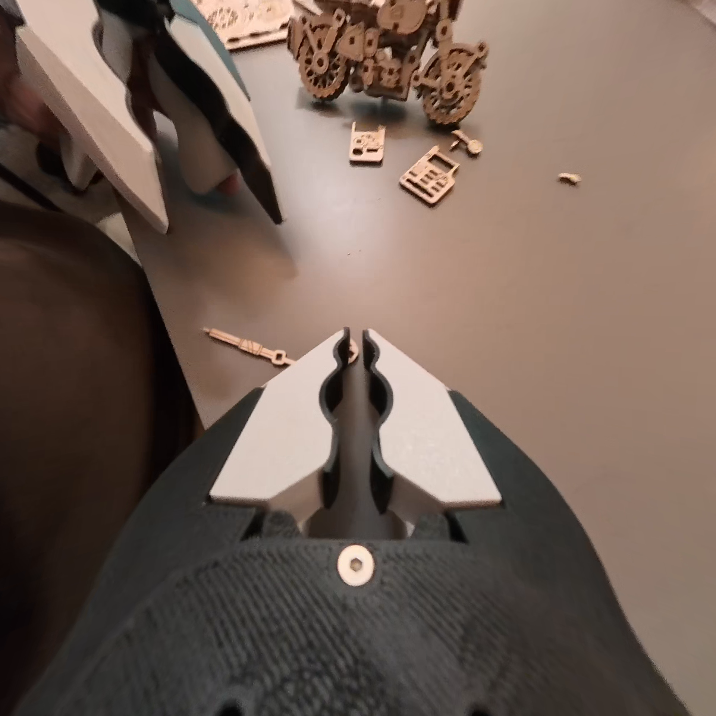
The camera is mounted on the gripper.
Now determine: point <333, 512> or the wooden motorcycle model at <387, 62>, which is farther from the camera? the wooden motorcycle model at <387, 62>
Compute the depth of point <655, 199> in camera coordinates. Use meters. around 0.180 meters
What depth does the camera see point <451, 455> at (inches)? around 2.9 inches
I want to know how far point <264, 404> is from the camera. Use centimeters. around 8.8 centimeters
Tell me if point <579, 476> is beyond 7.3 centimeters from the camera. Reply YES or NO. YES
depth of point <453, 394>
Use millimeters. around 93 millimeters
